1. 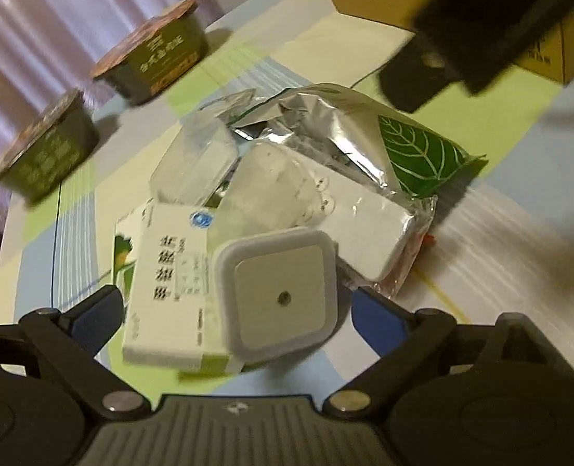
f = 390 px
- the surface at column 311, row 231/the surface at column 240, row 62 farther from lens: The surface at column 240, row 62
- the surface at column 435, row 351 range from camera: 8.1cm
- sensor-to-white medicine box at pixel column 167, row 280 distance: 23.0cm
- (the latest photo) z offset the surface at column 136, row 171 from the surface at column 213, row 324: 21.9cm
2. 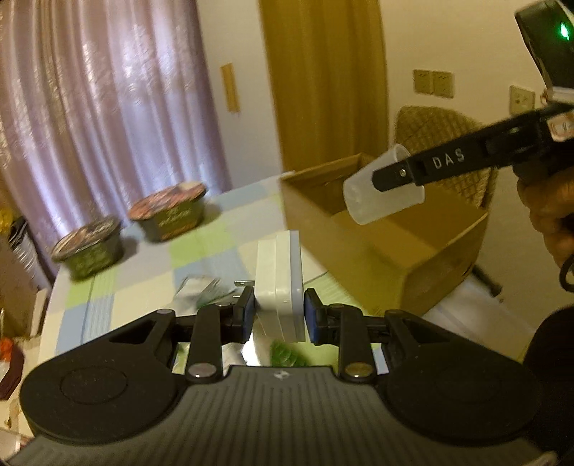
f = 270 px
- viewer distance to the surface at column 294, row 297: 13.5cm
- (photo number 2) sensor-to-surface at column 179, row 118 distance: 136.2cm
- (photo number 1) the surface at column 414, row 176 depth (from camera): 22.0cm
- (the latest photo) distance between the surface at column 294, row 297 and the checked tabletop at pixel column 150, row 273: 48.7cm
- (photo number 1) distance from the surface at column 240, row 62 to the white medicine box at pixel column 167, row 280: 37.6cm
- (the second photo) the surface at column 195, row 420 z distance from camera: 4.3cm
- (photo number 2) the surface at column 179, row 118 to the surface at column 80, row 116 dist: 60.0cm
